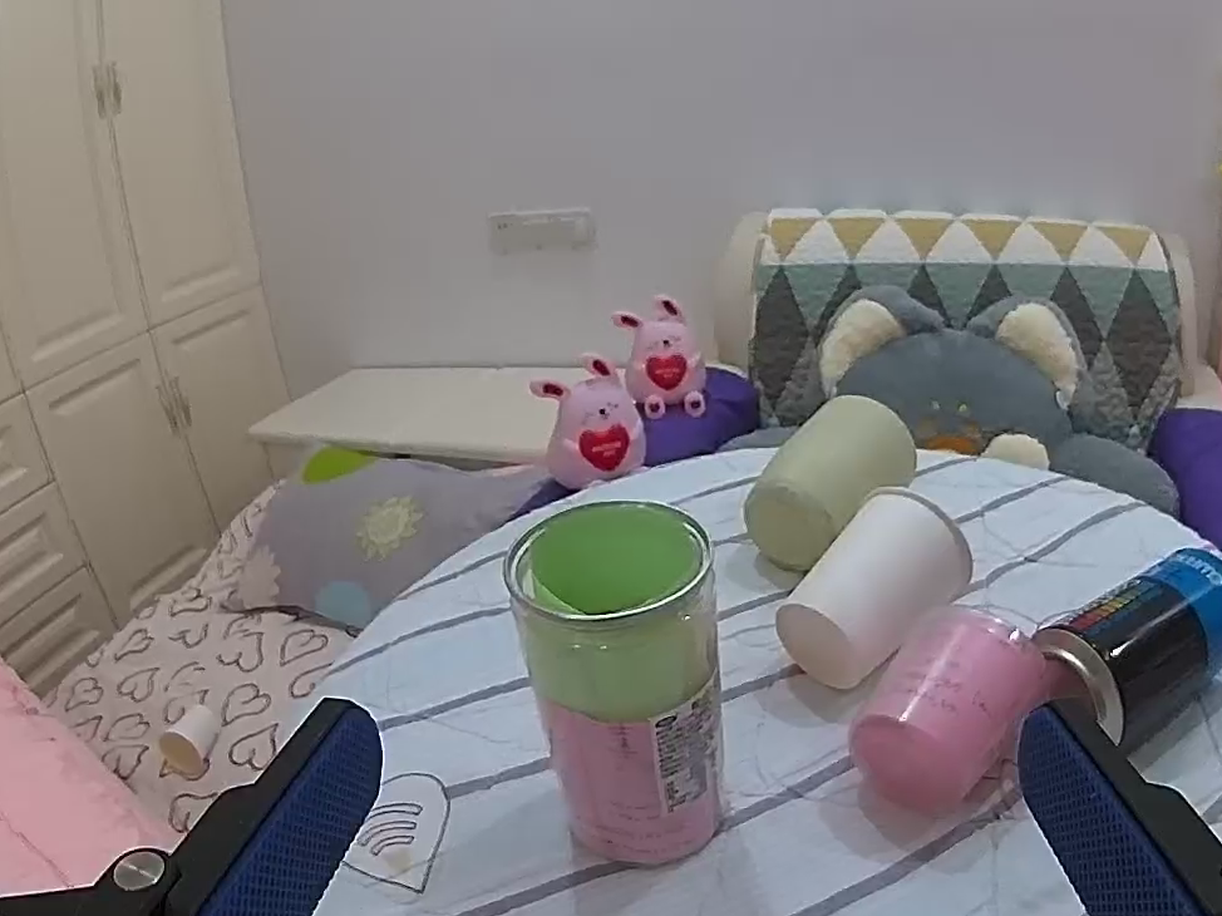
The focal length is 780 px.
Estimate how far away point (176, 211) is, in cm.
157.1
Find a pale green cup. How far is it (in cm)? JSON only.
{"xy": [826, 473], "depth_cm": 45.1}
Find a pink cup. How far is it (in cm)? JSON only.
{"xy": [939, 705], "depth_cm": 28.0}
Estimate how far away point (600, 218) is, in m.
1.467
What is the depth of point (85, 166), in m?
1.285
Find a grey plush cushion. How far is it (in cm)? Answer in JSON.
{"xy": [964, 385], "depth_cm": 97.7}
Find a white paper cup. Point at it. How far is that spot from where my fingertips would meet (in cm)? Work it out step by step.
Where the fingertips would meet: at (693, 683), depth: about 13.1 cm
White paper cup: at (876, 586), depth: about 35.9 cm
Ahead = object depth - fingertip depth = 35.9 - 13.1 = 22.8 cm
Right of the fingertips: about 8.6 cm
Down from the fingertips: about 1.5 cm
Straight-line distance = sqrt(ahead^2 + right^2 + down^2) = sqrt(22.8^2 + 8.6^2 + 1.5^2) = 24.4 cm
